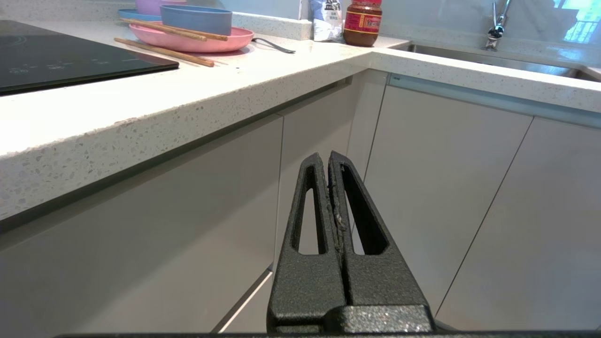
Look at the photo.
Compare the depth of the point at (x=570, y=316) and the point at (x=204, y=63); which is closer to the camera?
Answer:
point at (x=204, y=63)
Compare the depth of the point at (x=187, y=107) and the point at (x=460, y=303); which is closer to the camera?
Answer:
point at (x=187, y=107)
Compare the depth of the point at (x=311, y=71) and the point at (x=422, y=274); which is closer to the camera?
Answer:
point at (x=311, y=71)
What depth does the camera see the point at (x=533, y=105) at in inches? Leave out the unit.
Answer:
24.2
how far is the point at (x=570, y=316) from the point at (x=187, y=107) in real life
Report lengths in inches. Leave out the unit.
Answer:
39.1
How long would a straight line from the point at (x=533, y=105) to the point at (x=460, y=303) be in inches? Leave out the unit.
Answer:
23.4
